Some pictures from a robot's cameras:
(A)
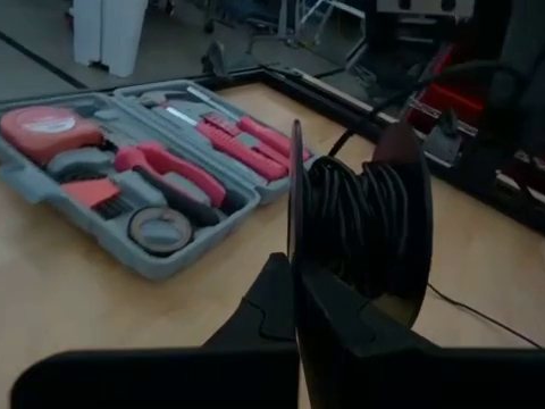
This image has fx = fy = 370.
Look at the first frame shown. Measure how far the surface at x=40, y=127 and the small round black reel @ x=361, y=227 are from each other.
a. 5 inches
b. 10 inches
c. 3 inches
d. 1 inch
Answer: b
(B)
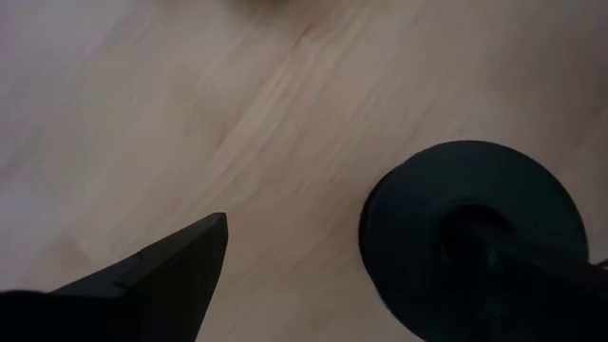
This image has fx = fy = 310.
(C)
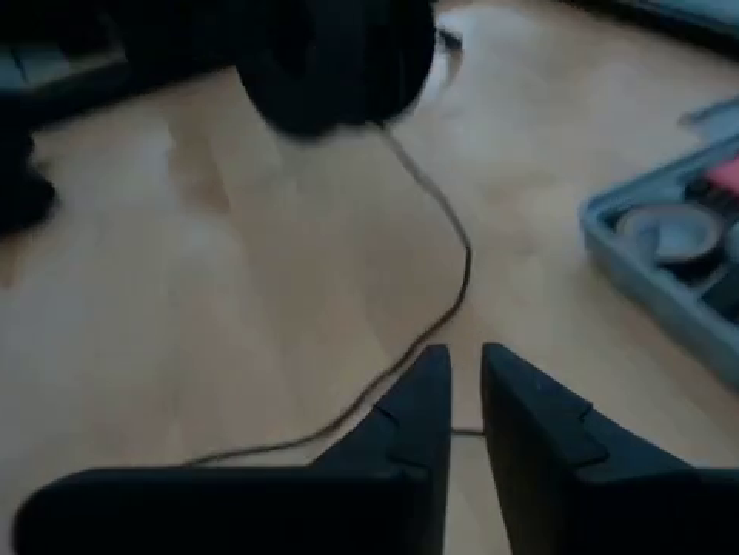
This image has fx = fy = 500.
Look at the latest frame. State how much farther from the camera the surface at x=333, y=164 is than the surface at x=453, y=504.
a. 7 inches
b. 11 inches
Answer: a
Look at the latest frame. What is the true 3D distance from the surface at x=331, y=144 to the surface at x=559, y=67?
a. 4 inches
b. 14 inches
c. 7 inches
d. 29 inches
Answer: c
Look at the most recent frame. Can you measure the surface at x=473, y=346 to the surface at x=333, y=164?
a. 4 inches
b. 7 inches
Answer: b
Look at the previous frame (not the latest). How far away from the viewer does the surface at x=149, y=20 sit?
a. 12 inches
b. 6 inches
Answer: b
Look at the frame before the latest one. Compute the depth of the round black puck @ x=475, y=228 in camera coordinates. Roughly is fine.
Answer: 4 inches
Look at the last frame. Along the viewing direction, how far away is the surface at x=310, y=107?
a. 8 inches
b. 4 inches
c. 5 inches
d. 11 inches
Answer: a
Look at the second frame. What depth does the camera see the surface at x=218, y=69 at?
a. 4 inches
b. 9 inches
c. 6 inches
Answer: c
